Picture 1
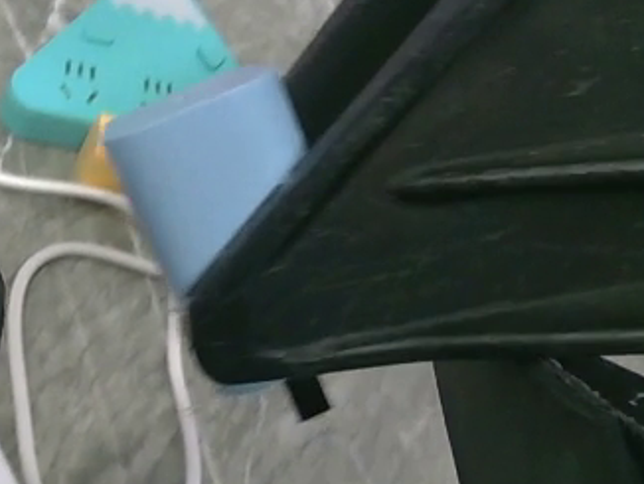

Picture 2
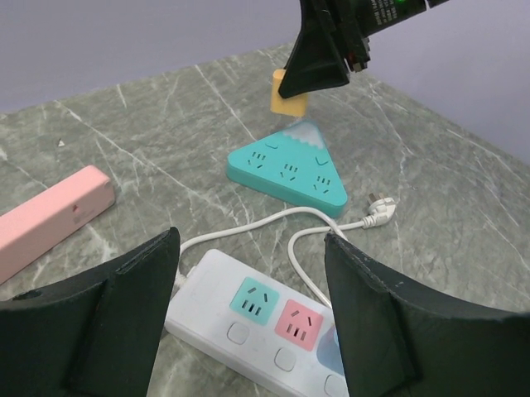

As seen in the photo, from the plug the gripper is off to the left.
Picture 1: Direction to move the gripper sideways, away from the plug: right.
